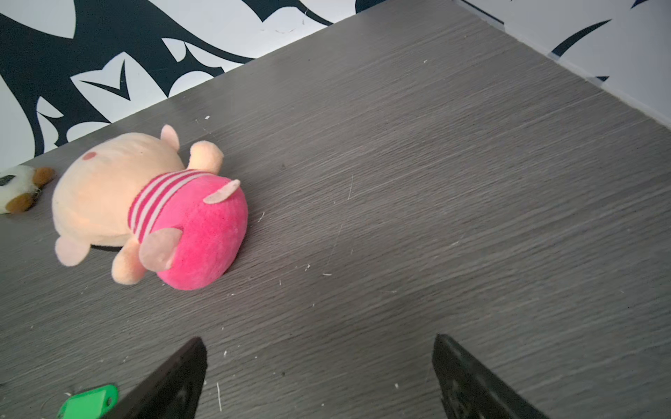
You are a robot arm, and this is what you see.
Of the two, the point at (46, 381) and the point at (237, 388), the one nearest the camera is the point at (237, 388).
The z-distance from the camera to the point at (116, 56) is 15.5 inches.
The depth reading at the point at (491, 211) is 7.2 inches.
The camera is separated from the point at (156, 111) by 16.2 inches.
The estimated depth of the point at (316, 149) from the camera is 10.4 inches.
